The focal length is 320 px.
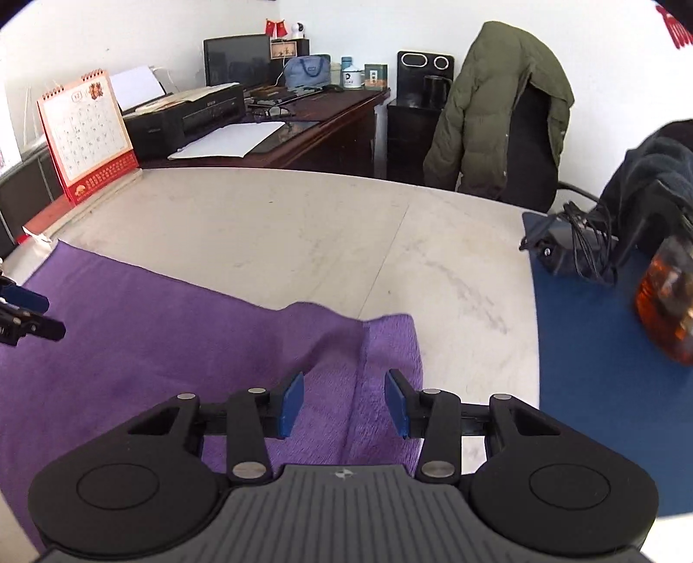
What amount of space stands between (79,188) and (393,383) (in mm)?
672

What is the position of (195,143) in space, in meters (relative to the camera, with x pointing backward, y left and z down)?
(-0.745, 0.405, -0.423)

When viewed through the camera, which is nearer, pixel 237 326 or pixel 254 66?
pixel 237 326

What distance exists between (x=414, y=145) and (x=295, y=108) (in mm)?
699

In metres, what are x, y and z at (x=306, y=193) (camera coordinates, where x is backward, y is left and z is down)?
(-0.439, 0.053, -0.148)

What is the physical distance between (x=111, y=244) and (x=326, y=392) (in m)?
0.40

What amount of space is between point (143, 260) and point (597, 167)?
2075mm

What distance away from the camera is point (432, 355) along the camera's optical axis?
23.8cm

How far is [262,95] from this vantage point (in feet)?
3.81

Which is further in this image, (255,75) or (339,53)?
(339,53)

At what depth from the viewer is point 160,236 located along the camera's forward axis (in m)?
0.38

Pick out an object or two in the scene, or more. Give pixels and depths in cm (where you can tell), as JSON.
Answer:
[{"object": "olive jacket", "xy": [498, 108], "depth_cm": 60.5}, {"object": "blue mat", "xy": [598, 347], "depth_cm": 22.8}, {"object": "paler strip", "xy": [390, 347], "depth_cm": 22.8}, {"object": "red desk calendar", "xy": [87, 130]}, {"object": "raised fold ridge", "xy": [360, 368], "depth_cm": 22.3}, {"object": "dark wooden desk", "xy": [303, 130], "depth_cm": 79.3}]

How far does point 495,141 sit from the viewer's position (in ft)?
2.17

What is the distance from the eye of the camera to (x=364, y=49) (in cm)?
143.2

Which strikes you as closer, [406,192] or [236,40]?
[406,192]

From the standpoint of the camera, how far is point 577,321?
0.25 metres

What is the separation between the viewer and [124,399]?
207mm

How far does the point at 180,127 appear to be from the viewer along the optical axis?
706mm
